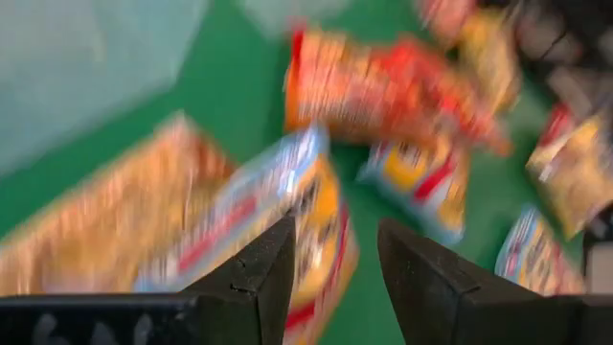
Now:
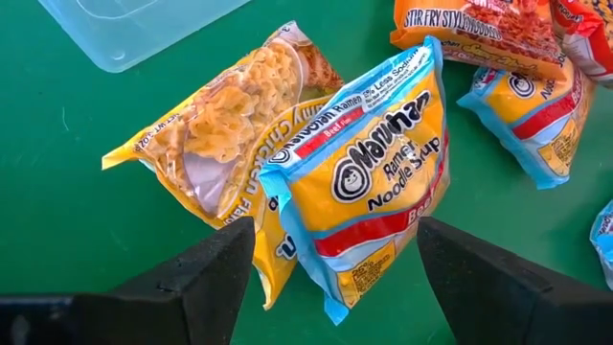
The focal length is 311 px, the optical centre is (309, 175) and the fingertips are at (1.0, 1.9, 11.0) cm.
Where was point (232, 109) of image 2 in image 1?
[106, 229]
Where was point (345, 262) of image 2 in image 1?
out of view
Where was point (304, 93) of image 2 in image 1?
[193, 194]
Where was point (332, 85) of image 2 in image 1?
[225, 175]
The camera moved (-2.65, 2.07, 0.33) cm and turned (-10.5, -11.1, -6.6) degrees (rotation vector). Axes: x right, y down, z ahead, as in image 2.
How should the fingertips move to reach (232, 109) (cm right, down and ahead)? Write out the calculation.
Match in image 1: (106, 229)
Lens distortion: small
Corrected for the turn = (106, 229) rotated by (10.5, 11.1, 6.6) degrees = (183, 151)
Disparity in x = 183 - 232 = -49 px
Pixels from centre = 183 - 309 = -126 px
Depth = (focal length * move right - pixels from centre * move ahead) / disparity = (311 * (-2.65) - (-126) * 0.33) / (-49) = (-824.15 - (-41.58)) / (-49) = -782.57 / (-49) = 16.0 cm
Right of the camera = (x - centre x) * depth / focal length = (232 - 309) * 16.0 / 311 = -4.0 cm
Down from the camera = (y - centre y) * depth / focal length = (109 - 175) * 16.0 / 311 = -3.4 cm
Offset = (right, down, depth) - fingertips = (-4.0, -3.4, 16.0) - (1.0, 1.9, 11.0) = (-5.0, -5.3, 5.0) cm
Is that point where the fingertips would close? no
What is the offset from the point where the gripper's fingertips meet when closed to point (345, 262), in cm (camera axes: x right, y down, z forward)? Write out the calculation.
Match in image 1: out of view, so can't triangulate
Estimated depth ~ 14.2 cm
Right of the camera = (x - centre x) * depth / focal length = (345 - 309) * 14.2 / 311 = 1.6 cm
Down from the camera = (y - centre y) * depth / focal length = (262 - 175) * 14.2 / 311 = 4.0 cm
Offset = (right, down, depth) - fingertips = (1.6, 4.0, 14.2) - (1.0, 1.9, 11.0) = (0.6, 2.1, 3.2) cm
Is that point where the fingertips would close? no
